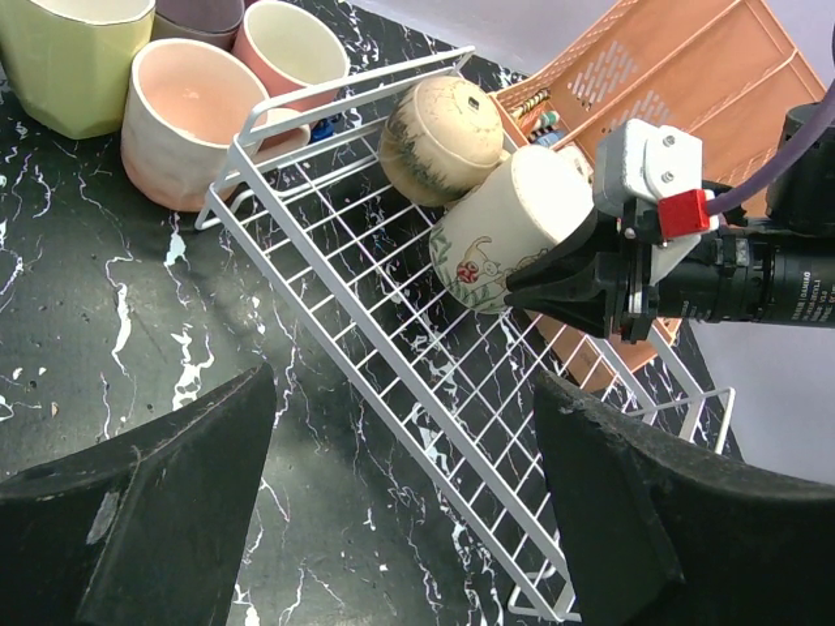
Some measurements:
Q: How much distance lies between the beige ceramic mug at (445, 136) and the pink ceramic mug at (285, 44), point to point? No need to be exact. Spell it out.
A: Fourteen centimetres
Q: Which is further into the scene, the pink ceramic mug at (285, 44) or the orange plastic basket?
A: The orange plastic basket
